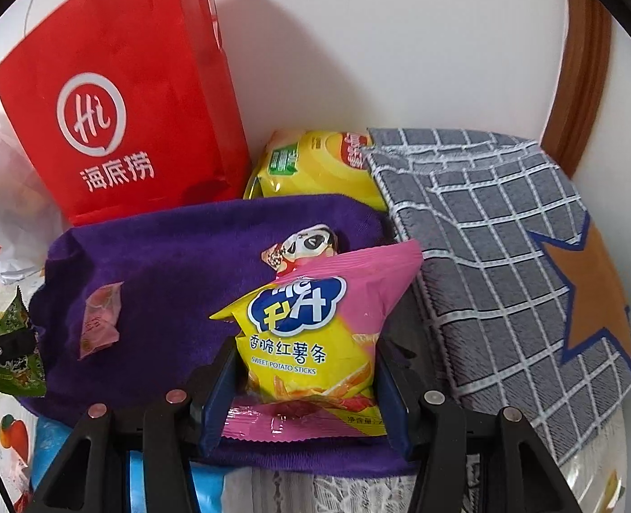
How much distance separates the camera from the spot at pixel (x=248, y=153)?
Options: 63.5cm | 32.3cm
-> 32.3cm
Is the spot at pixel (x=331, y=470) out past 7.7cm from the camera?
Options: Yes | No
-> Yes
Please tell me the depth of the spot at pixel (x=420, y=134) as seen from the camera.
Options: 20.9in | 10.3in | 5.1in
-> 10.3in
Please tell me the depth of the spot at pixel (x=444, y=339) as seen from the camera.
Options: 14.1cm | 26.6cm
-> 14.1cm
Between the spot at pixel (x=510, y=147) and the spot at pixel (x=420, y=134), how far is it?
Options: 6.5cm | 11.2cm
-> 11.2cm
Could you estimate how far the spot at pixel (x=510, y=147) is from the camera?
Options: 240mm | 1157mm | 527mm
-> 240mm
